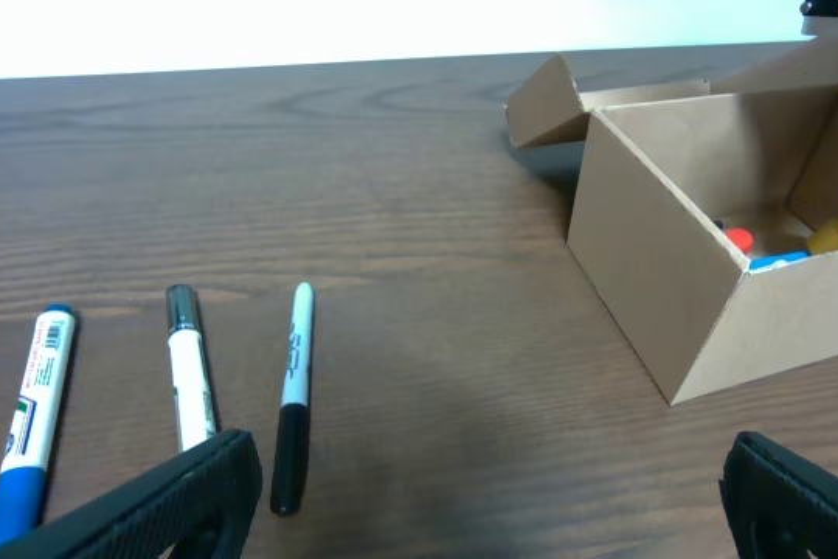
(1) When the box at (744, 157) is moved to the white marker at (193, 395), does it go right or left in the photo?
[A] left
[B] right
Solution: A
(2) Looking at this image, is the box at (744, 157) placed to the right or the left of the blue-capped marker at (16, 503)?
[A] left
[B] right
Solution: B
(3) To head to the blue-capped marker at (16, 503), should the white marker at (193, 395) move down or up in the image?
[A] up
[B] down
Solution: B
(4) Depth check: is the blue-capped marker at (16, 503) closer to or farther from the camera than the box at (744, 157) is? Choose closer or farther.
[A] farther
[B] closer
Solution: B
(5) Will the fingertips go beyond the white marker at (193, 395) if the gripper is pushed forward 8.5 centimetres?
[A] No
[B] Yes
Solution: A
